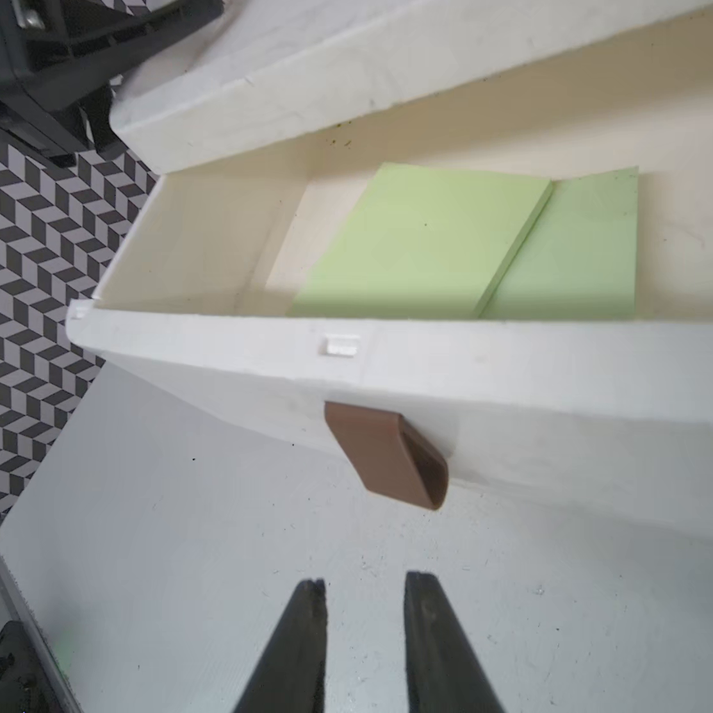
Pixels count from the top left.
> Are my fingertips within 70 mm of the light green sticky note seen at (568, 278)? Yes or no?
No
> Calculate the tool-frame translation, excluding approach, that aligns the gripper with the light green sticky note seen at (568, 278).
Right by 68 mm, up by 46 mm
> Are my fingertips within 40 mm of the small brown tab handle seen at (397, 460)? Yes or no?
Yes
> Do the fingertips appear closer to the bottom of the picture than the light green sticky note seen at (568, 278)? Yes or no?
Yes
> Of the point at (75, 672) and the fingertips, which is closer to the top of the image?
The fingertips
